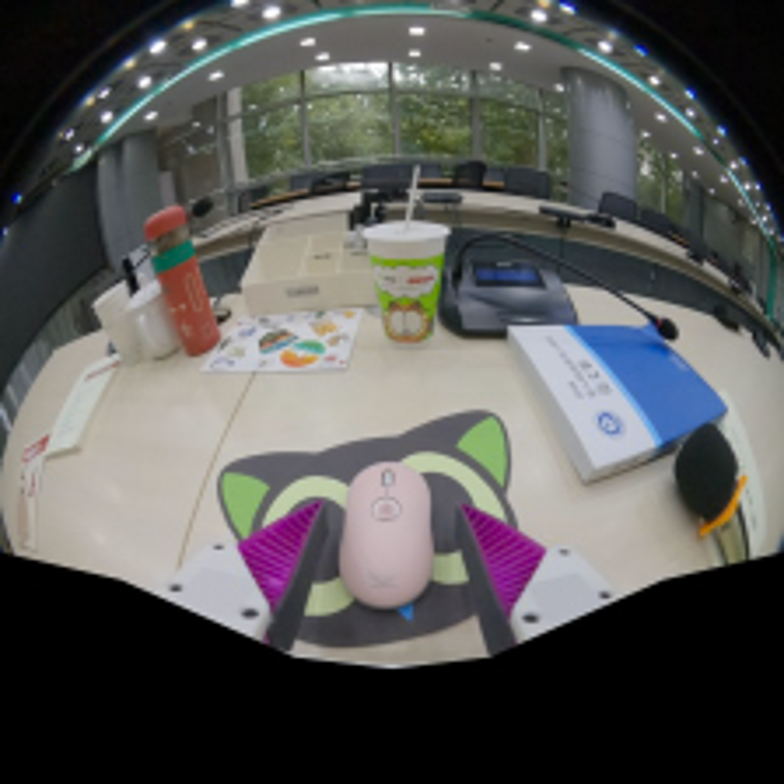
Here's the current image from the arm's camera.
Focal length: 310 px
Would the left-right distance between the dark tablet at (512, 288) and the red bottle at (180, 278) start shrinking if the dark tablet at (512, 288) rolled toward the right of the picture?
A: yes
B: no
B

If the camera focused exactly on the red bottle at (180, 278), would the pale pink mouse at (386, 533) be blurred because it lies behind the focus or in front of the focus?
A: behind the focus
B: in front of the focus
B

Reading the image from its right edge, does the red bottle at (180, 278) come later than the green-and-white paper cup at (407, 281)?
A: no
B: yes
B

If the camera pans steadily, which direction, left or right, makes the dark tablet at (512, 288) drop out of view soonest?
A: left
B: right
A

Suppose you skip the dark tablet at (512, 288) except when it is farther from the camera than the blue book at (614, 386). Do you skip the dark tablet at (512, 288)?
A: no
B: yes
A

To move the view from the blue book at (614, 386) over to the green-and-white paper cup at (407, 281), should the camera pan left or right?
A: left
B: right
A

